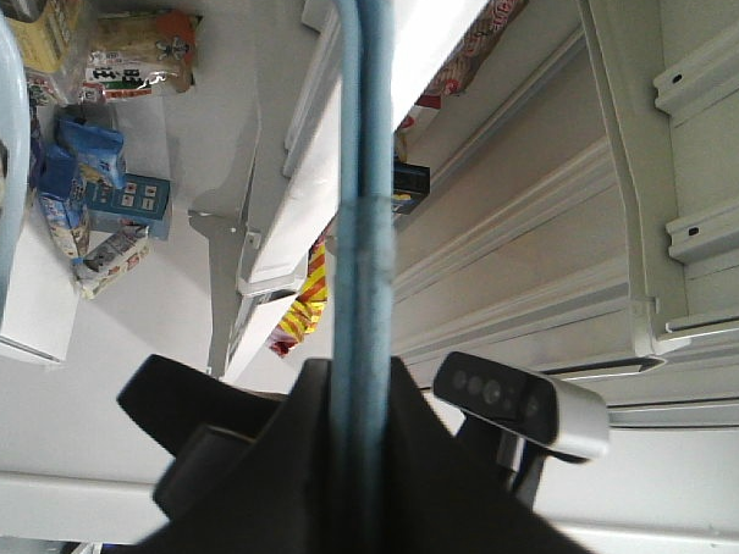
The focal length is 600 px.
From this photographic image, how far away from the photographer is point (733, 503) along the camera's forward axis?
1.56 m

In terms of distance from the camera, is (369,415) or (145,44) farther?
(145,44)

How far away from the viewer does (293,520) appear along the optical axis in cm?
6.9

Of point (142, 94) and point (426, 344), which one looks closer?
point (142, 94)

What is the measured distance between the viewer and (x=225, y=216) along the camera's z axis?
128.6cm

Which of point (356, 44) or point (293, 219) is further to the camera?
point (293, 219)

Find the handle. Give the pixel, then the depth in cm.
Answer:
[359, 165], 9.3 cm

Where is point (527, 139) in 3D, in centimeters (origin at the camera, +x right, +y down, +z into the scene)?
(19.3, -16.8, 73.2)

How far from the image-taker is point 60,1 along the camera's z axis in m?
0.49

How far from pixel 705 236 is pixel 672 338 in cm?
7.6

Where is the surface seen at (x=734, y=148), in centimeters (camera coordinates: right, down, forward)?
(25.7, -9.1, 42.6)

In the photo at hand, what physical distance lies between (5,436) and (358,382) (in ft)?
4.54

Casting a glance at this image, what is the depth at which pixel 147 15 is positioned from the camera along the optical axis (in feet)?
2.18

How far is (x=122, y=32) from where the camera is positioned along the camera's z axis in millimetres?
656

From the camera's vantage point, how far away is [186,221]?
4.365ft

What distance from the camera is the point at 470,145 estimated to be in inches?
32.96

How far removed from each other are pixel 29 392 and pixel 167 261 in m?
0.39

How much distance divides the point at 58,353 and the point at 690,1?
1084 mm
